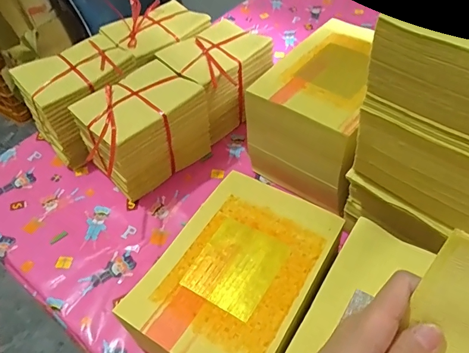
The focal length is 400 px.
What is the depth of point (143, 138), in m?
0.555
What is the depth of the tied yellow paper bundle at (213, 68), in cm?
69.5
